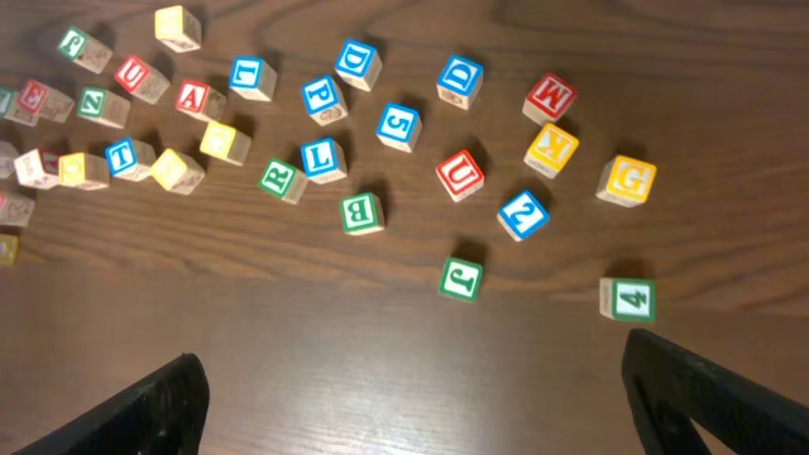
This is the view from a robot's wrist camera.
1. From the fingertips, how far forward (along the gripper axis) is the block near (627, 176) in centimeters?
23.3 cm.
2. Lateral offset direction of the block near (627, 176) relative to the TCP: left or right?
Right.
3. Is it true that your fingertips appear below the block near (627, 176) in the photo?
Yes.
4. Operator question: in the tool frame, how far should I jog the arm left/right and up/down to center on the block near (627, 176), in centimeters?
Right by 17.4 cm; down by 2.5 cm.
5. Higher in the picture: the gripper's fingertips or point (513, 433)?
The gripper's fingertips.
